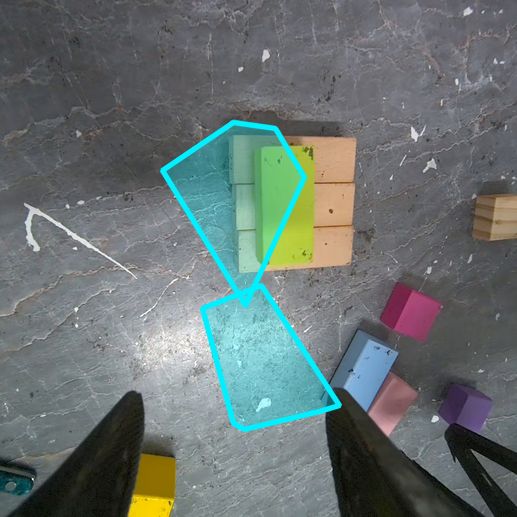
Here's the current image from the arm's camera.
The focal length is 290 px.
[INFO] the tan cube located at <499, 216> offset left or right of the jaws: Right 189 mm
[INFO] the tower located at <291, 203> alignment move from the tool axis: Right 32 mm; up 35 mm
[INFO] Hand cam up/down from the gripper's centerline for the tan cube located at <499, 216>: Up
